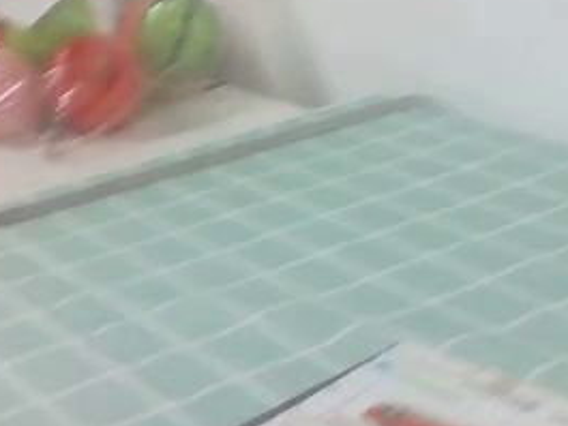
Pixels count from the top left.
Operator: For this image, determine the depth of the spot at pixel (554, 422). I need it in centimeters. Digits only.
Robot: 50.5
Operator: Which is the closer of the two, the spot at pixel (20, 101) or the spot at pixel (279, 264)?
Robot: spot at pixel (279, 264)
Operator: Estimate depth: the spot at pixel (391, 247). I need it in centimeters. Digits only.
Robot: 73.4
